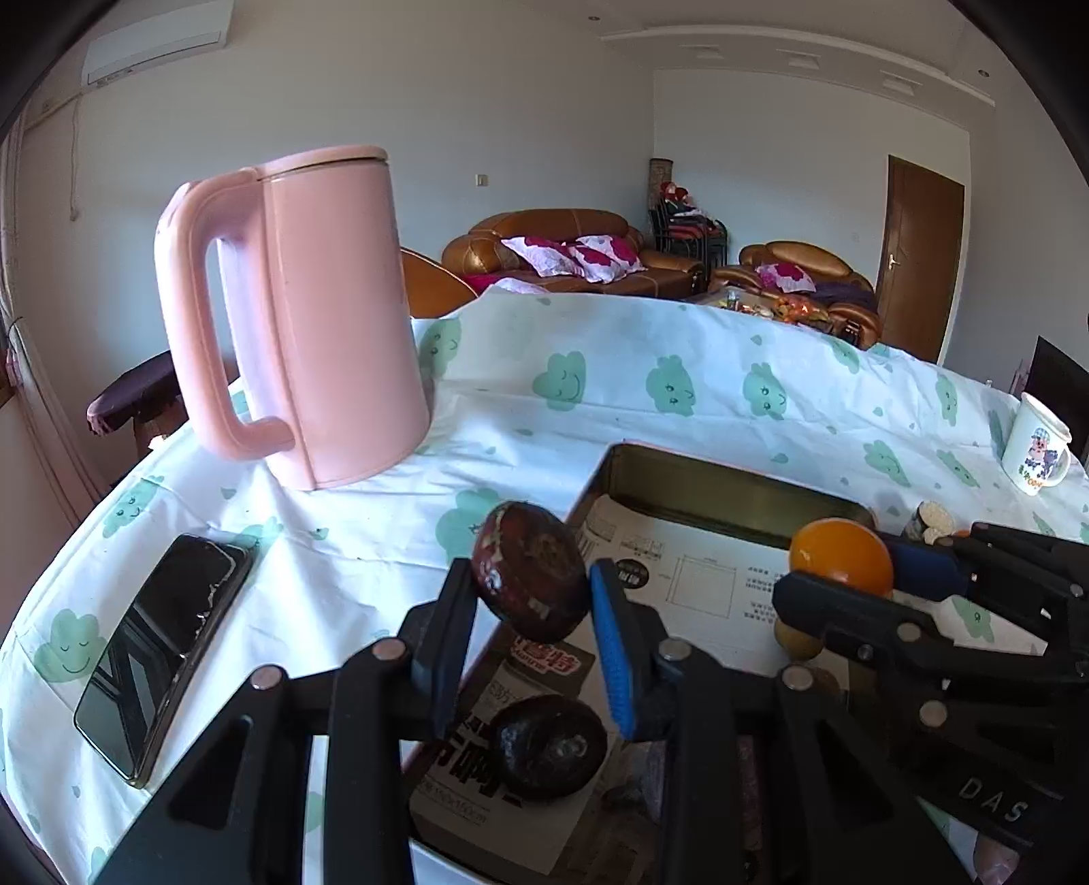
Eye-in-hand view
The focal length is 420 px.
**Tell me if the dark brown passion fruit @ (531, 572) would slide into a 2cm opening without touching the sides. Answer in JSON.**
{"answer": false}

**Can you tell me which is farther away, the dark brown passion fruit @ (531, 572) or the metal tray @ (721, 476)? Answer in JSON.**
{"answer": "metal tray"}

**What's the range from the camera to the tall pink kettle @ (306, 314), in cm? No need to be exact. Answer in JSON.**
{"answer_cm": 20}

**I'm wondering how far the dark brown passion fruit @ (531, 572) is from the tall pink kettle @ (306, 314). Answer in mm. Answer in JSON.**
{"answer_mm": 196}

